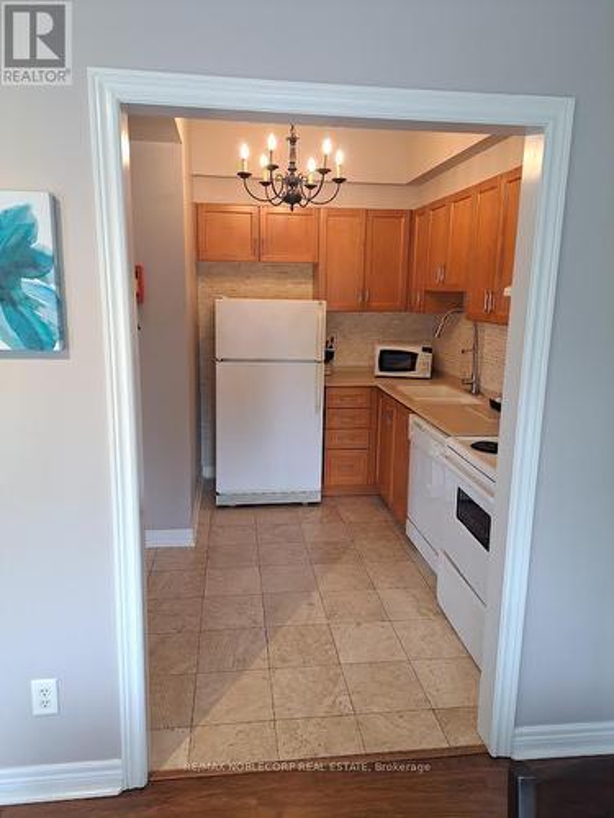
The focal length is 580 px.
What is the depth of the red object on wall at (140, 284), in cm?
337.8
